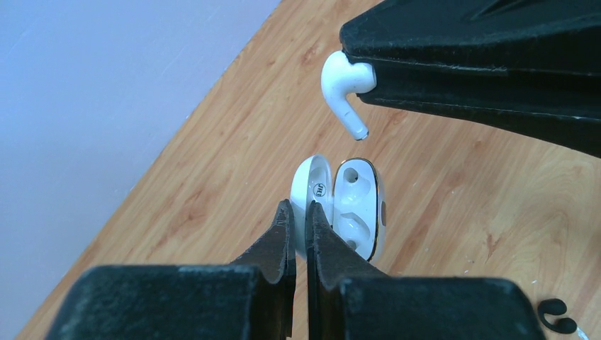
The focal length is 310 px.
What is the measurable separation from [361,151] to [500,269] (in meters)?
0.20

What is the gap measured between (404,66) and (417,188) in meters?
0.28

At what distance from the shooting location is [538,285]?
10.64 inches

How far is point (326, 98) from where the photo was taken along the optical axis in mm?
104

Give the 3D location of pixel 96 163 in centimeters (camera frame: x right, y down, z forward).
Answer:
(-32.6, -1.4, 47.3)

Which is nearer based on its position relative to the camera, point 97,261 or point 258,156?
point 258,156

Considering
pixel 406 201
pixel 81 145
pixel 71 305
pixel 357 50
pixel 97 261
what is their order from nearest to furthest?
1. pixel 71 305
2. pixel 357 50
3. pixel 406 201
4. pixel 81 145
5. pixel 97 261

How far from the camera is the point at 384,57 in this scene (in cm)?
8.8

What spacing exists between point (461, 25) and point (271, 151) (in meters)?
0.38

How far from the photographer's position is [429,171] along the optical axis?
350 mm

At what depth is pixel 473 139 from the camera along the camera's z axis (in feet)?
1.14

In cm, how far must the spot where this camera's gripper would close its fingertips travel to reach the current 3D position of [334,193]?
1.7

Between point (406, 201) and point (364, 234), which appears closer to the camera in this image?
point (364, 234)

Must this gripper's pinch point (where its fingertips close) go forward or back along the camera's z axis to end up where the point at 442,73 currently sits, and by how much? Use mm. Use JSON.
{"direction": "back", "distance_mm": 61}

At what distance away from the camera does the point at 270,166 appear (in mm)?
440

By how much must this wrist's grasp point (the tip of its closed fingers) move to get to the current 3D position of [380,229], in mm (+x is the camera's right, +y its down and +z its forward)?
(36, 9, -5)

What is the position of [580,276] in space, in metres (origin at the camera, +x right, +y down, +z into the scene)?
(0.238, 0.090, 0.262)

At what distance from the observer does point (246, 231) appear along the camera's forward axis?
0.41 meters

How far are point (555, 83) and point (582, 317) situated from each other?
11.00 inches

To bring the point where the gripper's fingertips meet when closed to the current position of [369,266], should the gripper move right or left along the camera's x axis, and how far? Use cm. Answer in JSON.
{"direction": "right", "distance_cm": 1.7}

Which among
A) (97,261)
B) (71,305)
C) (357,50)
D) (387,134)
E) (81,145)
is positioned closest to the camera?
(71,305)

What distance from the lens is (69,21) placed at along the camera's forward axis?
379 mm

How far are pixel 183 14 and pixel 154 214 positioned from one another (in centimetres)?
31.9

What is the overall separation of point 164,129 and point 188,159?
7.7 cm

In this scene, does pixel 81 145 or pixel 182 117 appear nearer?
pixel 81 145

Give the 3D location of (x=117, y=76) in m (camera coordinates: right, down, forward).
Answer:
(-0.276, -0.142, 0.444)

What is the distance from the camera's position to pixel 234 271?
1.34 inches
